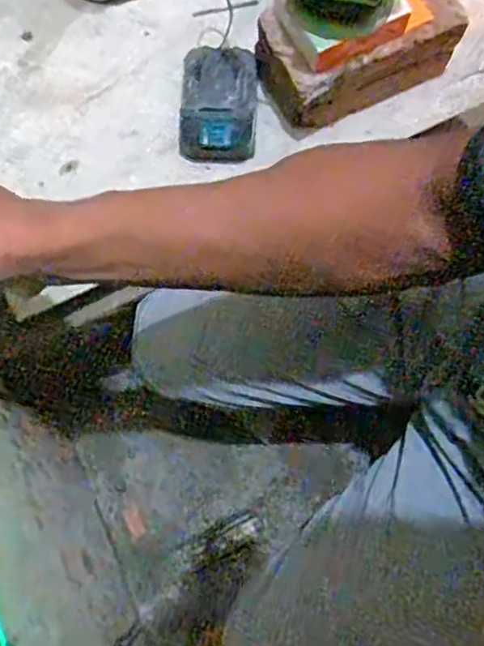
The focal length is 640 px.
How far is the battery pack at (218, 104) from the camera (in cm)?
64.6
